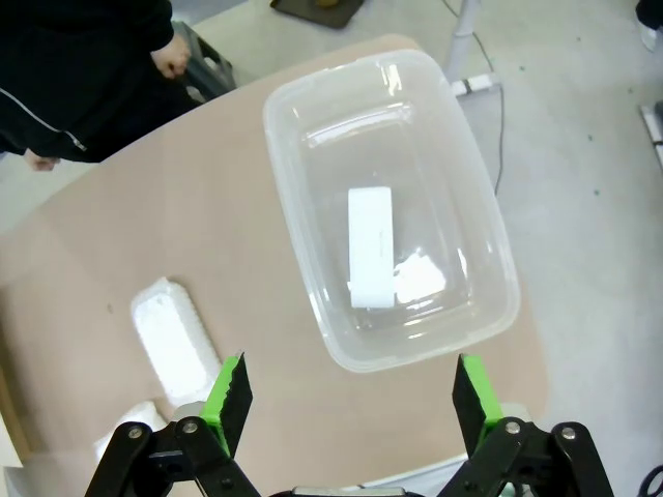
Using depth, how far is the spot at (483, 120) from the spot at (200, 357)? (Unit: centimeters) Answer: 116.1 cm
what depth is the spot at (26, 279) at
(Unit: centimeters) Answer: 66.0 cm
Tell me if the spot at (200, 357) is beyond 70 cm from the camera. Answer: no
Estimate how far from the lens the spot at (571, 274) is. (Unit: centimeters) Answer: 108.0 cm
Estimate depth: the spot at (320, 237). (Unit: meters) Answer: 0.497 m
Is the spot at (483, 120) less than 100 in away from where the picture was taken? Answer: yes
